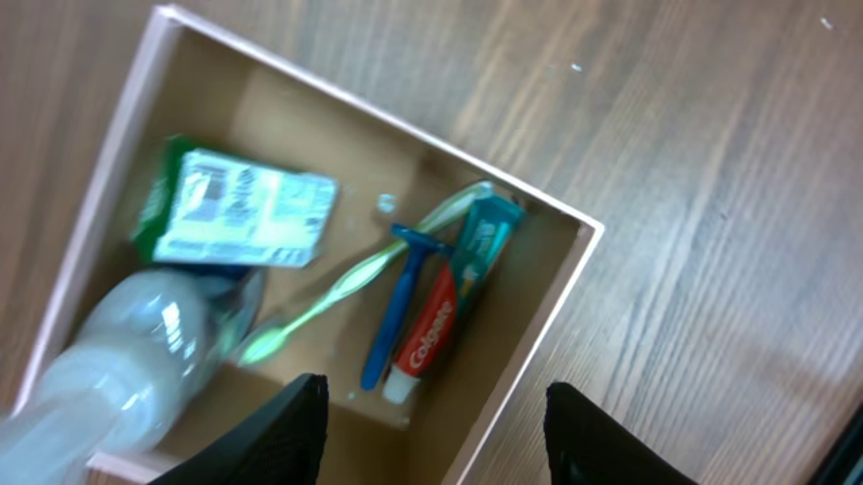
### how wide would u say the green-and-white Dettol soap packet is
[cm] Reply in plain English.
The estimated width of the green-and-white Dettol soap packet is 5.1 cm.

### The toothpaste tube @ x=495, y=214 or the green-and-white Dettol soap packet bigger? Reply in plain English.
Between the green-and-white Dettol soap packet and the toothpaste tube @ x=495, y=214, the bigger item is the toothpaste tube.

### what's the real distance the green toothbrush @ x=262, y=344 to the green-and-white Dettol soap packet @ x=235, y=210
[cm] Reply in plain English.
Measured point to point, the green toothbrush @ x=262, y=344 and the green-and-white Dettol soap packet @ x=235, y=210 are 9.7 cm apart.

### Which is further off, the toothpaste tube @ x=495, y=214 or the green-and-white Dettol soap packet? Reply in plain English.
Between the green-and-white Dettol soap packet and the toothpaste tube @ x=495, y=214, the one that lies farther from the camera is the toothpaste tube.

